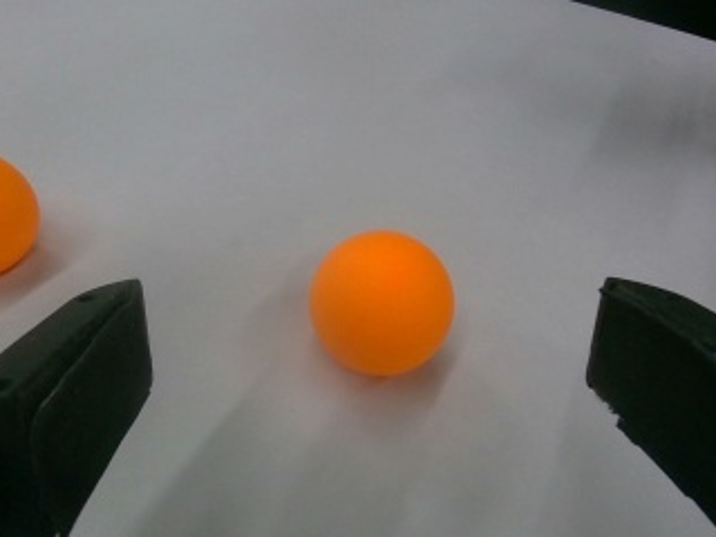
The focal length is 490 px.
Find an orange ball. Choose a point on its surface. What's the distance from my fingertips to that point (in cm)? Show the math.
Where the fingertips would meet: pixel (359, 301), depth ≈ 11.4 cm
Orange ball: pixel (381, 285), depth ≈ 12.0 cm
Ahead = object depth - fingertip depth = 12.0 - 11.4 = 0.6 cm
Right of the fingertips ≈ 0.6 cm
Down from the fingertips ≈ -0.3 cm
Straight-line distance = sqrt(ahead^2 + right^2 + down^2) = sqrt(0.6^2 + 0.6^2 + (-0.3)^2) = 0.9 cm
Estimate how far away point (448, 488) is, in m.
0.124
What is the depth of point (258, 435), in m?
0.129
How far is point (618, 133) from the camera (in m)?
0.265
